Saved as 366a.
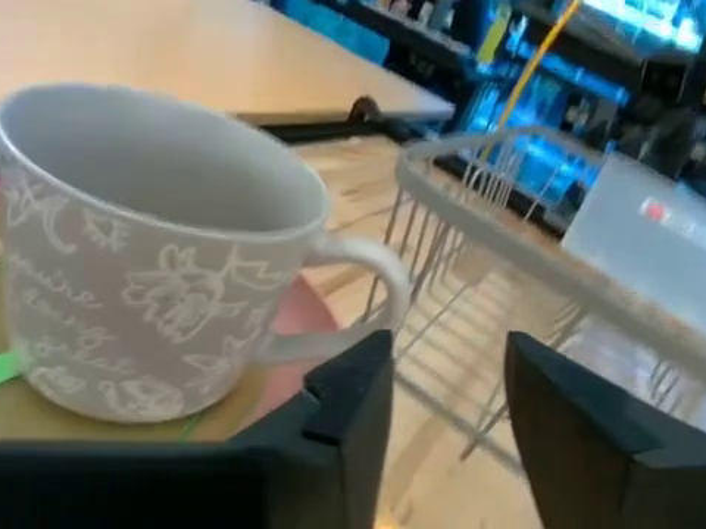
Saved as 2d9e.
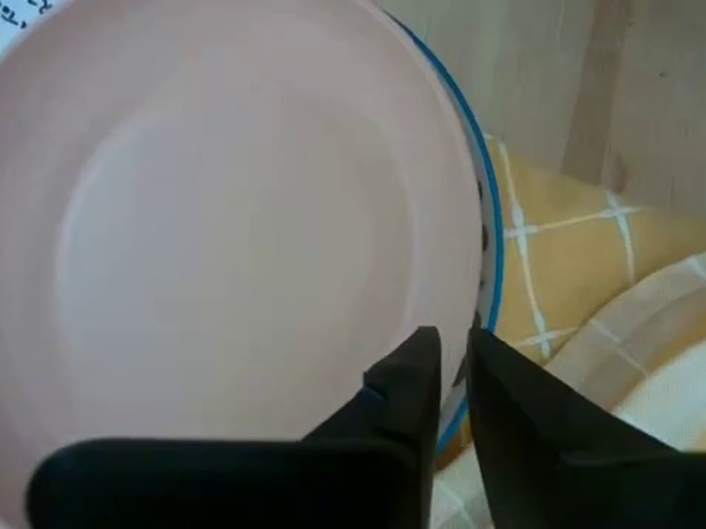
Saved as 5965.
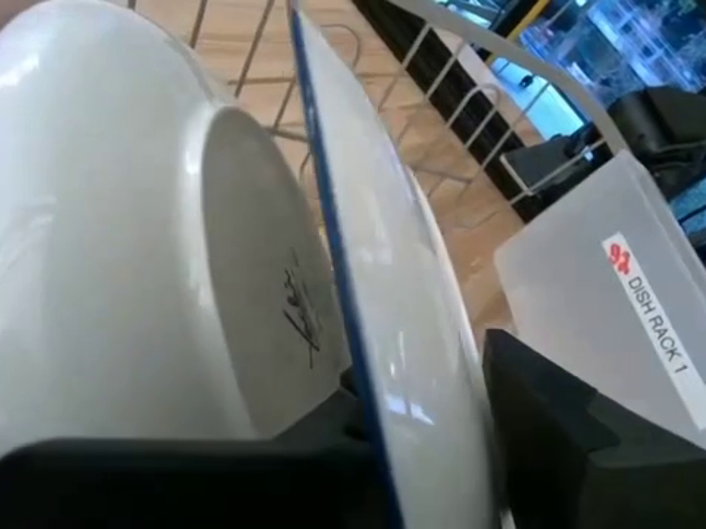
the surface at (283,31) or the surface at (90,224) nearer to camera the surface at (90,224)
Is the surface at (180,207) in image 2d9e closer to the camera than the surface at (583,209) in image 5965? yes
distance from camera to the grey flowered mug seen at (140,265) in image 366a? about 5.4 inches
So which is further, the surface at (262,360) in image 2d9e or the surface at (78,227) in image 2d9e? the surface at (78,227) in image 2d9e
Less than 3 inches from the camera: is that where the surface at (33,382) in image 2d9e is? no
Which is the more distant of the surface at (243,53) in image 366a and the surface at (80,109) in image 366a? the surface at (243,53) in image 366a
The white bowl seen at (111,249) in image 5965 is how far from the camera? about 3.4 inches
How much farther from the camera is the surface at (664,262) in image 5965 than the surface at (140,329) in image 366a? 3.2 inches
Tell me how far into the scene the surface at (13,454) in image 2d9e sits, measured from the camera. about 6.2 inches
